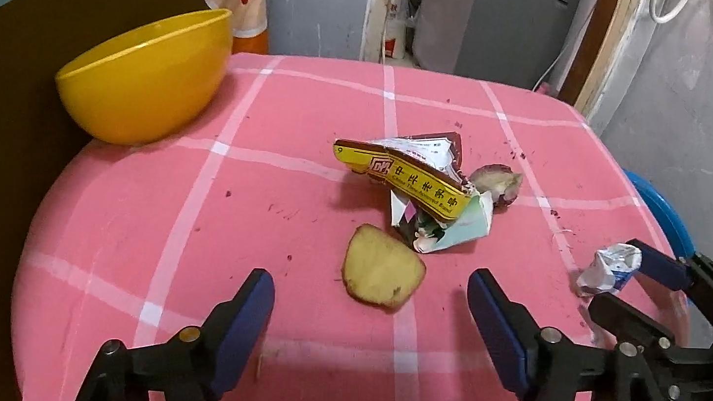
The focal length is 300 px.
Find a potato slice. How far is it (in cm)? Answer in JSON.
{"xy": [383, 272], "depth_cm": 12.1}
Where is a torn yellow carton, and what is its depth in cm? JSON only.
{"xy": [415, 182], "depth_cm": 13.4}
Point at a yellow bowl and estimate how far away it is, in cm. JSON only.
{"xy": [145, 78], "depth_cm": 11.7}
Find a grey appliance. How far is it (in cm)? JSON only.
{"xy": [498, 0], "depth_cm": 82.5}
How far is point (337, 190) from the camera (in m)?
0.162
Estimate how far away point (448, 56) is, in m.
1.066
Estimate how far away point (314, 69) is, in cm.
24.8
